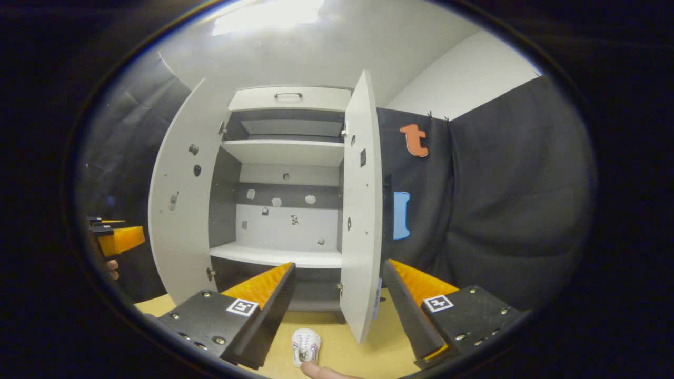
<question>How far does the camera sit from the surface at (x=227, y=175)?
(1) 104.4 centimeters
(2) 172.1 centimeters
(3) 63.3 centimeters
(4) 283.8 centimeters</question>
<answer>(3)</answer>
<question>How far does the camera sit from the surface at (x=451, y=181)?
(1) 103.6 centimeters
(2) 64.3 centimeters</question>
<answer>(1)</answer>
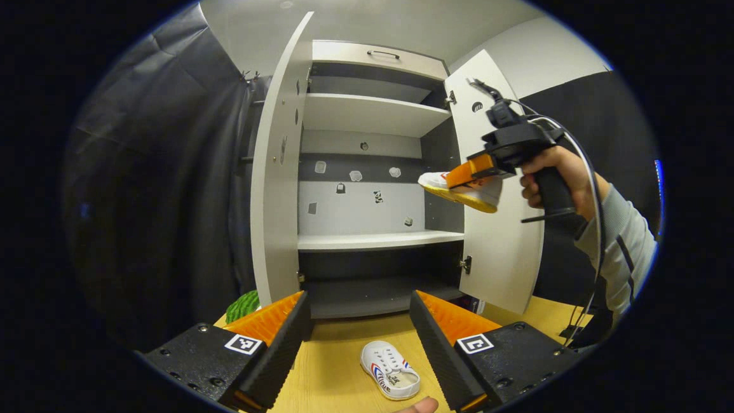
<question>How far does the camera sit from the surface at (x=289, y=82)?
(1) 23.4 centimeters
(2) 50.1 centimeters
(3) 107.1 centimeters</question>
<answer>(1)</answer>
<question>How far does the camera sit from the surface at (x=260, y=250)?
(1) 10.7 centimeters
(2) 17.7 centimeters</question>
<answer>(2)</answer>
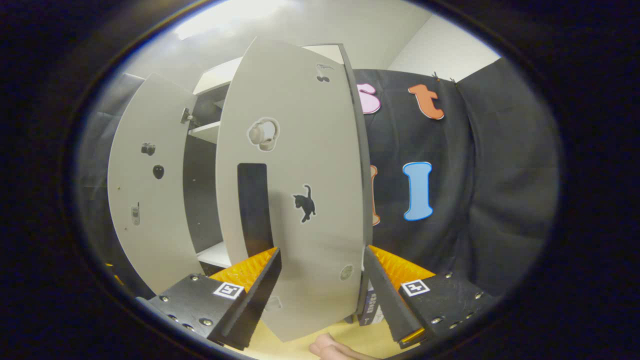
<question>How far does the camera sit from the surface at (x=189, y=175)?
(1) 27.8 centimeters
(2) 39.1 centimeters</question>
<answer>(2)</answer>
<question>How far does the camera sit from the surface at (x=244, y=293)?
(1) 3.7 centimeters
(2) 6.3 centimeters</question>
<answer>(2)</answer>
